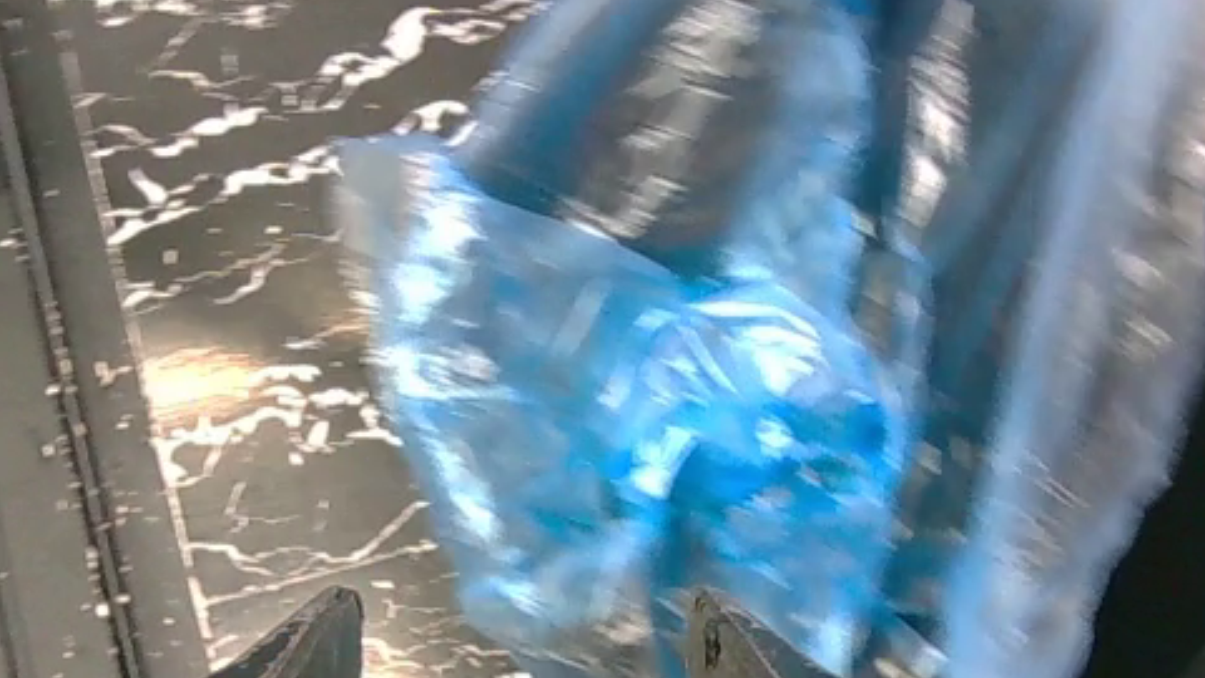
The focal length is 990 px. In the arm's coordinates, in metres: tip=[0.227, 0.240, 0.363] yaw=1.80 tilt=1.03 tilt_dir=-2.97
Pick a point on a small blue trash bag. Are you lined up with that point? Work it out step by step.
Small blue trash bag: at (799, 290)
Going straight down, the gripper lands at: (501, 626)
Error right in the image ≈ 0.072 m
Error up in the image ≈ 0.081 m
Image right, in the arm's axes = (cos(yaw), sin(yaw)) = (cos(1.80), sin(1.80)) = (-0.227, 0.974)
Image up, in the arm's axes = (-sin(yaw), cos(yaw)) = (-0.974, -0.227)
Move = error right × image right + error up × image up = 0.072 × (-0.227, 0.974) + 0.081 × (-0.974, -0.227) = (-0.095, 0.052) m
Target = tip + move = (0.227, 0.240) + (-0.095, 0.052) = (0.132, 0.292) m
Distance to move = √((-0.095)² + 0.052²) = 0.108 m
Lined up (within 0.02 m)? 0.108 ≥ 0.02, so no
